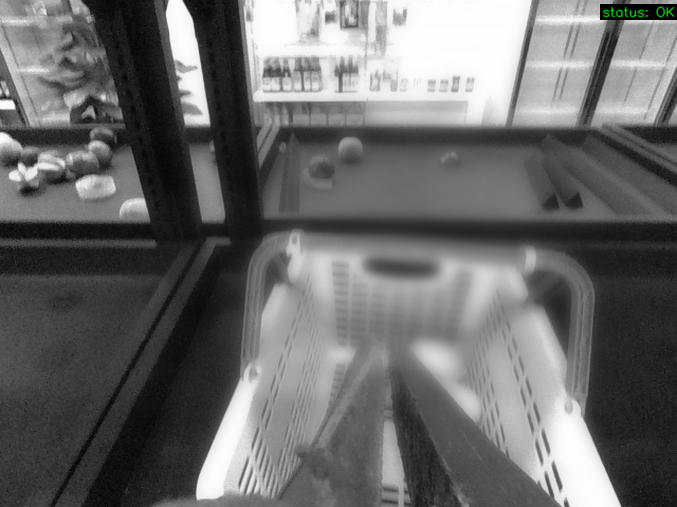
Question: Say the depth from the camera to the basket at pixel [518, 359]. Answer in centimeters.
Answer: Around 45.0 cm

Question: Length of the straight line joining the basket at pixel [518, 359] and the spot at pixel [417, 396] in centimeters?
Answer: Around 42.1 cm

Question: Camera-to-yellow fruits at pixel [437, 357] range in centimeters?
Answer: Around 58.5 cm

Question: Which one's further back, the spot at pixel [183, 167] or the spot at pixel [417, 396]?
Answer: The spot at pixel [183, 167]

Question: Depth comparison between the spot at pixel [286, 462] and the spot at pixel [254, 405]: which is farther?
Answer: The spot at pixel [286, 462]

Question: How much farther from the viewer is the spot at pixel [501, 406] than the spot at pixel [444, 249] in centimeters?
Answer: Around 11.6 cm

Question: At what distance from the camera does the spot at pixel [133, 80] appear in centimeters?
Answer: Around 69.3 cm

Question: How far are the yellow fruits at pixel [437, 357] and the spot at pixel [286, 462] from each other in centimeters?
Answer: Around 24.9 cm

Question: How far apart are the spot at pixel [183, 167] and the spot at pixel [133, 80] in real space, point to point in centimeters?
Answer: Around 16.8 cm

